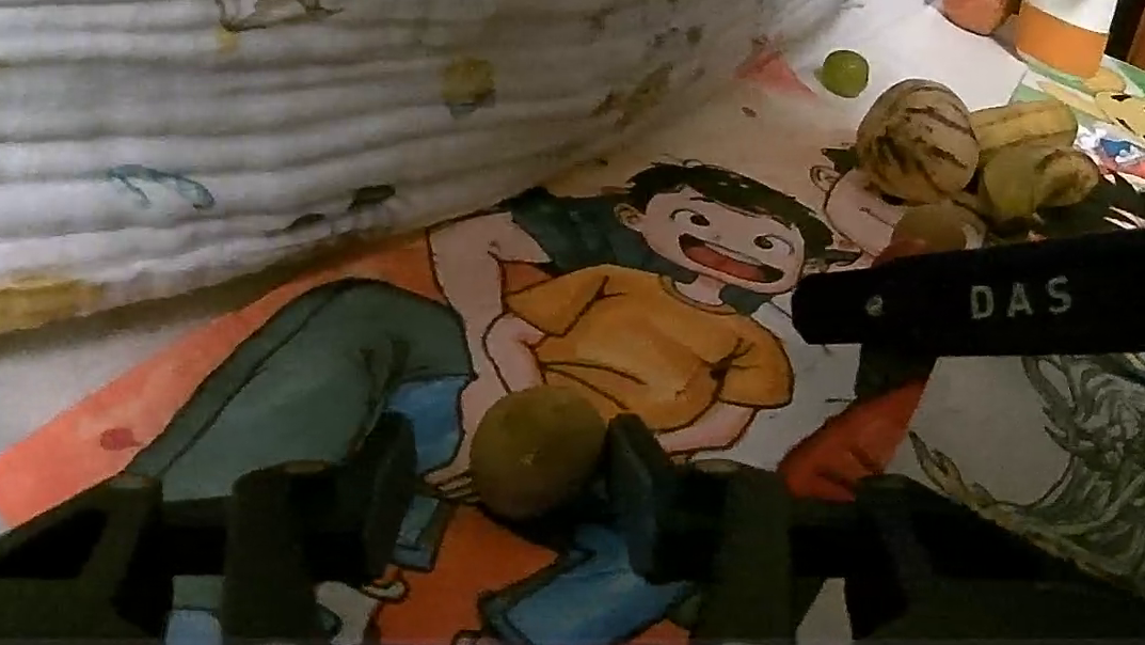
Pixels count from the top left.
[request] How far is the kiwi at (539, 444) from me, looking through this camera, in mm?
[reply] Looks like 149 millimeters.
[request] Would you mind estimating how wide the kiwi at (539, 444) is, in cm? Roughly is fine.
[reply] Maybe 3 centimeters.
